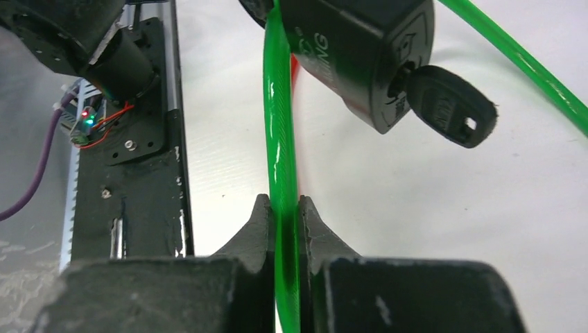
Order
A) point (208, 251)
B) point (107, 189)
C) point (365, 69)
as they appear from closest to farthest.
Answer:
point (365, 69) → point (208, 251) → point (107, 189)

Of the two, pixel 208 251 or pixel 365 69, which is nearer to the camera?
pixel 365 69

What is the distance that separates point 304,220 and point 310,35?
64mm

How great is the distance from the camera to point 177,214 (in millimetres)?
278

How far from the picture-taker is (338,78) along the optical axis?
0.104 meters

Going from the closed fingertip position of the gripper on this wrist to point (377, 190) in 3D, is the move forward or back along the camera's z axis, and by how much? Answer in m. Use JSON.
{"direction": "forward", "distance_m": 0.101}

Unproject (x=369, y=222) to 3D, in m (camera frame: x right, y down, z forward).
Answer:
(0.063, 0.044, 0.242)

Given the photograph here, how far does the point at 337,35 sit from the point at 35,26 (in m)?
0.254

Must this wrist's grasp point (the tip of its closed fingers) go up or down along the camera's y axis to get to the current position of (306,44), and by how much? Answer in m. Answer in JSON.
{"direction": "up", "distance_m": 0.061}

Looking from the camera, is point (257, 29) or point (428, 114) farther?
point (257, 29)

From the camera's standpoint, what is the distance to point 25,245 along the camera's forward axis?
0.295 metres

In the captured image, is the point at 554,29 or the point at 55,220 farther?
the point at 55,220

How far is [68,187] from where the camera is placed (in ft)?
1.026

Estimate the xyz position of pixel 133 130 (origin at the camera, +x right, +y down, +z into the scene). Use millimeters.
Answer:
(-168, -40, 315)

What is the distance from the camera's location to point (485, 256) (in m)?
0.217

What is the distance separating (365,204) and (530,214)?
4.76 inches

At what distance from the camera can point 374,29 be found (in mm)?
78

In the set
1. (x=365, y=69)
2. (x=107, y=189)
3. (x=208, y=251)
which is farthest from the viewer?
(x=107, y=189)

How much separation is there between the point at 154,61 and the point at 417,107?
0.340m

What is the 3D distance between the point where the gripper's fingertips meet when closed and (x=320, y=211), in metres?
0.109

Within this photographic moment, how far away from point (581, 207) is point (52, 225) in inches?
18.09

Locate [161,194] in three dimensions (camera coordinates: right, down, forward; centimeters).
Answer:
(-12.6, 2.6, 28.8)

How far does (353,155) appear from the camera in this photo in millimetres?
267

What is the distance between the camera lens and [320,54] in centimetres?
10.4

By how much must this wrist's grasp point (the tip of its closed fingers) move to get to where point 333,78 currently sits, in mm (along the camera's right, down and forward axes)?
(16, -49, -42)

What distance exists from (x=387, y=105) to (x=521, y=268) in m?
0.193

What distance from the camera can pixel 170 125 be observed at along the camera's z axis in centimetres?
31.8
